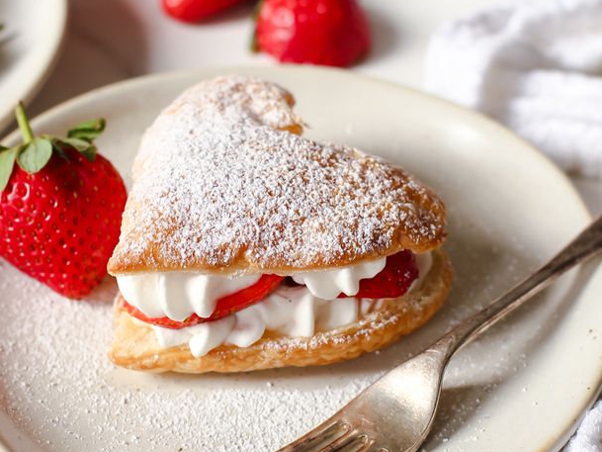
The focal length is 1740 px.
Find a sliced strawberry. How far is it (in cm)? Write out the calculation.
Position in the image: (221, 305)
Edges: (136, 318), (283, 279)
Apparent size = √((283 − 136)² + (318 − 279)²) = 152 px
Real size ≈ 3.9 cm
Distance from the camera = focal length × real size ÷ apparent size = 1740 × 3.9 ÷ 152 = 44.6 cm
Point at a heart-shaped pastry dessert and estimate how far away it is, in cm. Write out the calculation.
Position in the image: (266, 239)
Edges: (124, 222), (450, 266)
Apparent size = √((450 − 124)² + (266 − 222)²) = 329 px
Real size ≈ 8.6 cm
Distance from the camera = focal length × real size ÷ apparent size = 1740 × 8.6 ÷ 329 = 45.5 cm
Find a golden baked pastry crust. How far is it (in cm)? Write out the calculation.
Position in the image: (281, 345)
Edges: (115, 363), (441, 304)
Apparent size = √((441 − 115)² + (363 − 304)²) = 331 px
Real size ≈ 8.6 cm
Distance from the camera = focal length × real size ÷ apparent size = 1740 × 8.6 ÷ 331 = 45.2 cm
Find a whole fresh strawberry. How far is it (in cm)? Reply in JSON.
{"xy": [48, 203], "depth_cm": 46.3}
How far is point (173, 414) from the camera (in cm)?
44.6
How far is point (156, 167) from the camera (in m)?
0.459
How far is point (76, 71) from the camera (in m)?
0.579
